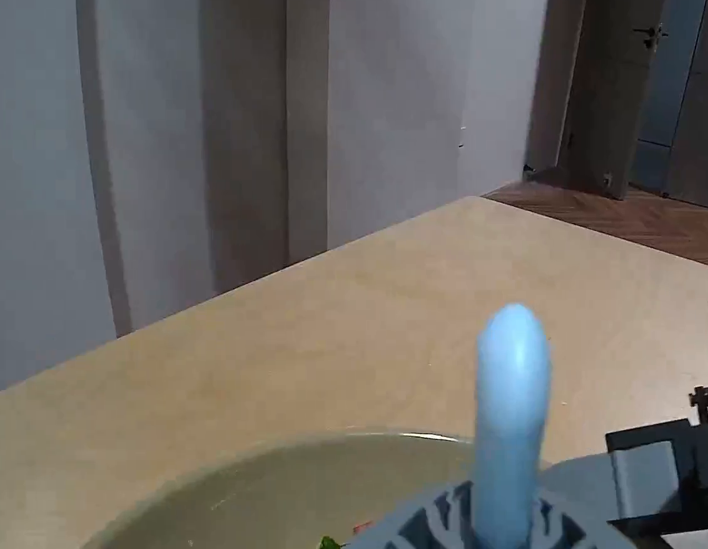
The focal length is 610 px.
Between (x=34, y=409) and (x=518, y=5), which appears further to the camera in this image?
(x=518, y=5)

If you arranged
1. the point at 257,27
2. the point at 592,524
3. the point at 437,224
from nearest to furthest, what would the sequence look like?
1. the point at 592,524
2. the point at 437,224
3. the point at 257,27

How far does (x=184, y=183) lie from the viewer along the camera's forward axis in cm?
189.0

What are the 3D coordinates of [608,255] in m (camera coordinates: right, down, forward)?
(0.304, -0.028, 0.708)

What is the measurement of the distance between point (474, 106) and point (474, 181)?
43.3cm

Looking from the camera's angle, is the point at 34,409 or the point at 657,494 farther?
the point at 34,409

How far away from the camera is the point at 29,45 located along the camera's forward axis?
1.267 meters

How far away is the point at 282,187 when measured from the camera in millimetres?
2200

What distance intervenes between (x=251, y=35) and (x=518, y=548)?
6.609 ft

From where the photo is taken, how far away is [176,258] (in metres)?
1.937

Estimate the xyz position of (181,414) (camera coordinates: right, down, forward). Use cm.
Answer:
(-11.7, 9.1, 42.1)

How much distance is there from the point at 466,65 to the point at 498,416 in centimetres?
264.0

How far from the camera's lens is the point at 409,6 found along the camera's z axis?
2147 millimetres

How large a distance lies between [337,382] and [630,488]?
0.284 metres

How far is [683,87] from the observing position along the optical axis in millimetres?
3600

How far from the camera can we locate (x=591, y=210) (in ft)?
11.674

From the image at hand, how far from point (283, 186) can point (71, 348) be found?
3.024 feet

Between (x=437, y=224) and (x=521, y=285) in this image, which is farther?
(x=437, y=224)

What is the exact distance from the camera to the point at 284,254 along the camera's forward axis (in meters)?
2.298

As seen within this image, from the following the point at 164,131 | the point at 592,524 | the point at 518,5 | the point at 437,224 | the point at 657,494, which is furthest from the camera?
the point at 518,5

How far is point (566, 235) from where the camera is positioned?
765mm

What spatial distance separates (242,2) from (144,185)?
0.607m

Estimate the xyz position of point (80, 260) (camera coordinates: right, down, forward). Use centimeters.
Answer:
(-63.7, -3.6, 150.1)
